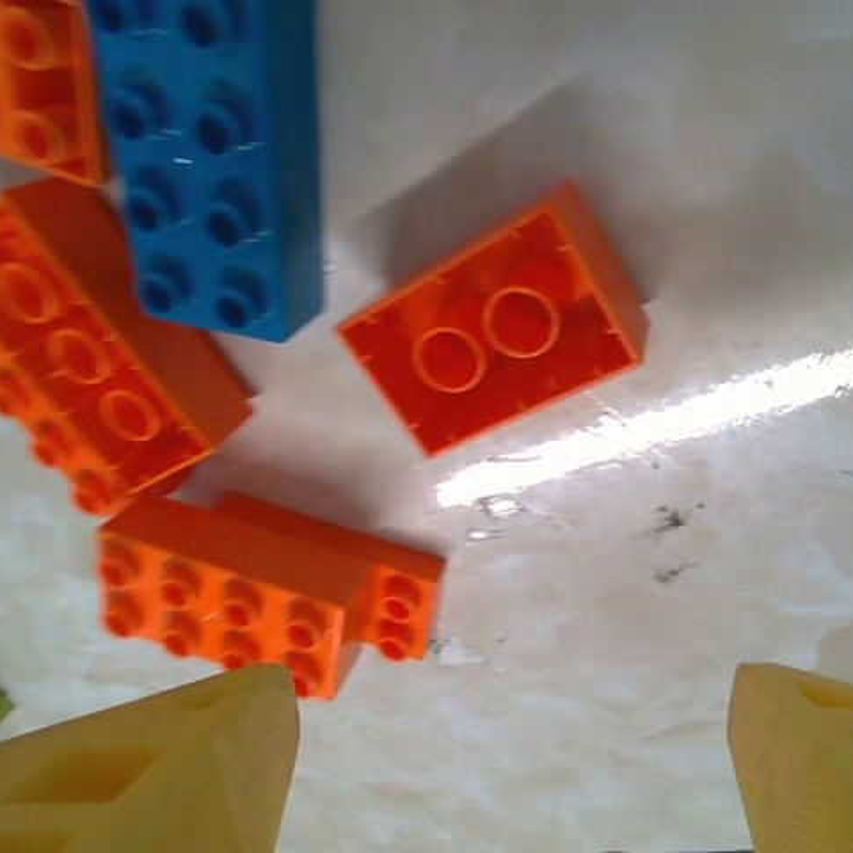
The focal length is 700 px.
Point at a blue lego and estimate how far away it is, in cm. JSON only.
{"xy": [210, 98], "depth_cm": 11.5}
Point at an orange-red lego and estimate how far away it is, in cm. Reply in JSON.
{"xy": [246, 581], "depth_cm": 16.1}
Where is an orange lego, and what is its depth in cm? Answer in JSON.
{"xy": [530, 315], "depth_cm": 12.4}
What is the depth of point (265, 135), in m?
0.117
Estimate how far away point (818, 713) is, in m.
0.074
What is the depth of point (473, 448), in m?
0.164
